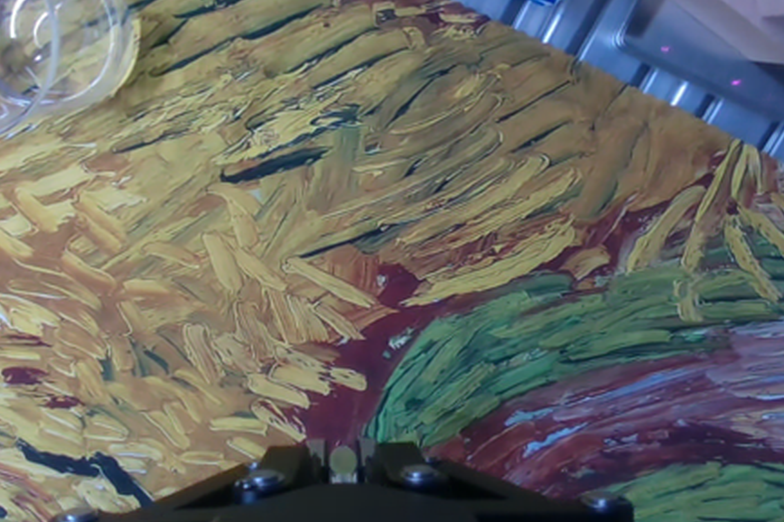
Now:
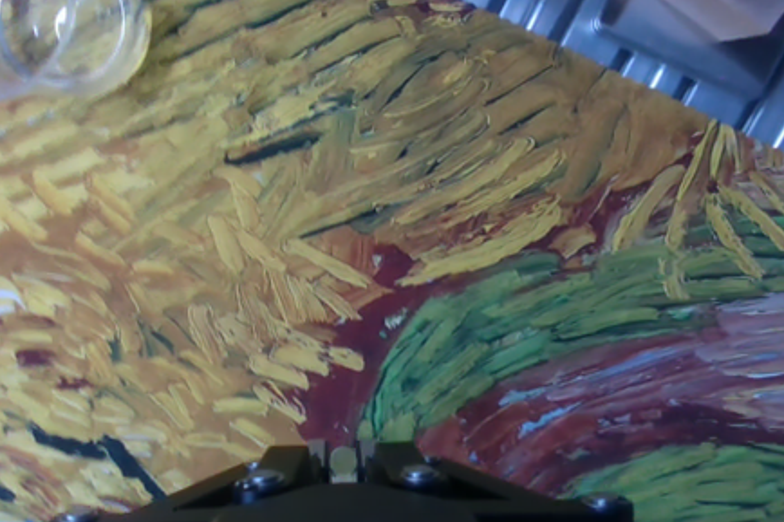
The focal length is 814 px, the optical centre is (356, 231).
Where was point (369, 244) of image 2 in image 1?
[373, 264]
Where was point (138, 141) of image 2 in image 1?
[127, 157]
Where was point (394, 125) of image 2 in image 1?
[401, 142]
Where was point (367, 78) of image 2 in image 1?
[373, 93]
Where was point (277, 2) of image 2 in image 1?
[276, 11]
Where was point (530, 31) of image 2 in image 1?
[546, 44]
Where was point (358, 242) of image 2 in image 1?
[362, 262]
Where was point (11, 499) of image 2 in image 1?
[2, 515]
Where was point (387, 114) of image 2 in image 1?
[393, 131]
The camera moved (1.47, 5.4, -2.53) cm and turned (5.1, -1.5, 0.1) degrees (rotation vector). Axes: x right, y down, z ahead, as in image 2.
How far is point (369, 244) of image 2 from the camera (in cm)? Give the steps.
Match in image 1: (373, 264)
Lens distortion: small
Without the rotation = (373, 264) rotated by (-5.1, 1.5, -0.1) degrees = (395, 337)
Disparity in y = 337 − 244 = 93 px
Pixels from centre = 337 − 231 = 106 px
Depth = (focal length × move down − pixels from centre × move ahead) ÷ disparity = (814 × 5.4 − 106 × (-2.53)) ÷ 93 = (4395.6 − (-268.18)) ÷ 93 = 4663.78 ÷ 93 = 50.1 cm
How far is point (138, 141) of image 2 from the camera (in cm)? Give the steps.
Match in image 1: (127, 157)
Lens distortion: small
Without the rotation = (127, 157) rotated by (-5.1, 1.5, -0.1) degrees = (151, 230)
Disparity in y = 230 − 141 = 89 px
Pixels from centre = 230 − 231 = -1 px
Depth = (focal length × move down − pixels from centre × move ahead) ÷ disparity = (814 × 5.4 − (-1) × (-2.53)) ÷ 89 = (4395.6 − 2.53) ÷ 89 = 4393.07 ÷ 89 = 49.4 cm
